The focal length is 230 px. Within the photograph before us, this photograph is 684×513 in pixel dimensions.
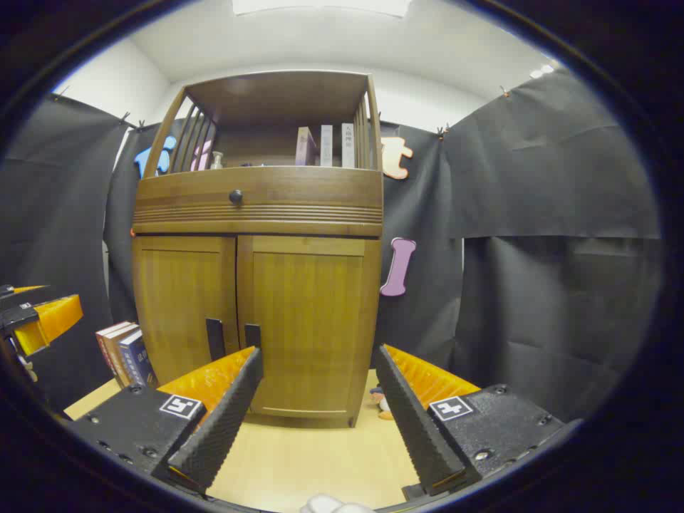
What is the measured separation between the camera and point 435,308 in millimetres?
1081

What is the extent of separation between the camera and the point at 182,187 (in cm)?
38.0

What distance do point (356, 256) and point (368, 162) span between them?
29.4 cm

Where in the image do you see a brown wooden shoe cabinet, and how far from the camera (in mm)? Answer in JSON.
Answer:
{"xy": [258, 214], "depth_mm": 407}

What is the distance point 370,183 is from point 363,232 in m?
0.114

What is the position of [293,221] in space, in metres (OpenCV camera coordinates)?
(-0.091, -0.074, 0.414)

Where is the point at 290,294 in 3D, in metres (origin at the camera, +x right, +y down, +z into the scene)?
(-0.099, 0.083, 0.423)

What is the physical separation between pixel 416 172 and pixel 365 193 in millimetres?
818

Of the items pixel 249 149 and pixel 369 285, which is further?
pixel 249 149

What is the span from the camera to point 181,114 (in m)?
0.792

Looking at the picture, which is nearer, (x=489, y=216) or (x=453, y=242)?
(x=489, y=216)

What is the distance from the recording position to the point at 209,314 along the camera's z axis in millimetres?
400

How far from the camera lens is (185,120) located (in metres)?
0.490

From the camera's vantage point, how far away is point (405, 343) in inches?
41.55

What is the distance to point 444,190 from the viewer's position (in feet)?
3.630

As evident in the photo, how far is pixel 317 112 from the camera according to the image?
2.264 ft

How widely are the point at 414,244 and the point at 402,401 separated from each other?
1.032 meters

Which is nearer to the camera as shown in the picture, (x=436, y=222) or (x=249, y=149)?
(x=249, y=149)
